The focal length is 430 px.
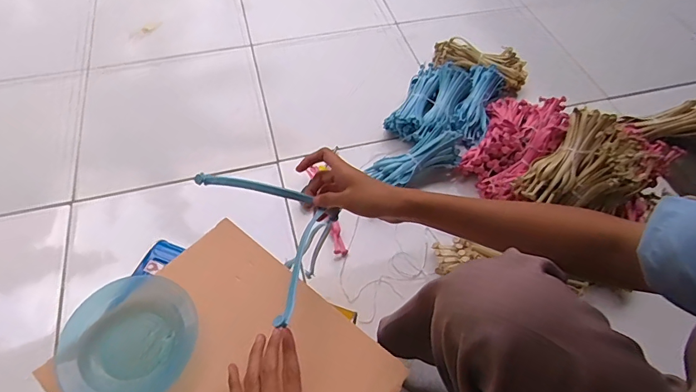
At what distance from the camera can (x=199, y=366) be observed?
434 millimetres

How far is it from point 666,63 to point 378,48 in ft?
3.00

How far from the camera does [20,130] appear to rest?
0.97 m

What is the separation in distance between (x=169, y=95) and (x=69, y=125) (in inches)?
25.26

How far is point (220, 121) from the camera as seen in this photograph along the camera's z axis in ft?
5.69

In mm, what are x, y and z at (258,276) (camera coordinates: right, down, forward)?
(-102, 90, 488)

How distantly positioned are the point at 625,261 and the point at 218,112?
1.59 meters

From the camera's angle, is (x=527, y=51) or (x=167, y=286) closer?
(x=167, y=286)

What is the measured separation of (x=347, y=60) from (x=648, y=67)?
37.09 inches

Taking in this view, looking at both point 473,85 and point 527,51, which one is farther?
point 527,51

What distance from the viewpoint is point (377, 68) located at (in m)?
1.14

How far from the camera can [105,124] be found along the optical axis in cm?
155.7

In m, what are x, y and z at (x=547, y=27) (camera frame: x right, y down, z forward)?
(0.560, -0.474, 1.200)

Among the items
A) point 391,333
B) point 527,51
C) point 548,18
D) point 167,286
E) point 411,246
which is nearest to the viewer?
point 167,286

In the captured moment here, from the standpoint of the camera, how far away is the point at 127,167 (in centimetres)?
165.3

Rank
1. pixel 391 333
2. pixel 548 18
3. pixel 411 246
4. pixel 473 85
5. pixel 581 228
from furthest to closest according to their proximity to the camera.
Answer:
1. pixel 548 18
2. pixel 473 85
3. pixel 411 246
4. pixel 391 333
5. pixel 581 228

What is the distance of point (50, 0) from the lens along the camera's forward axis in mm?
1186

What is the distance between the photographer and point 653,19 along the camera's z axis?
3.927 feet

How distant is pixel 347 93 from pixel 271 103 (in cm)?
22.0

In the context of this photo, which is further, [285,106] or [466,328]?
[285,106]

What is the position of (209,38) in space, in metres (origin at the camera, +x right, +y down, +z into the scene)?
(-0.445, -0.508, 1.367)

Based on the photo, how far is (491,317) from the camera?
1.031 ft

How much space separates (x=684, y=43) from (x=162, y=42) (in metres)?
1.58
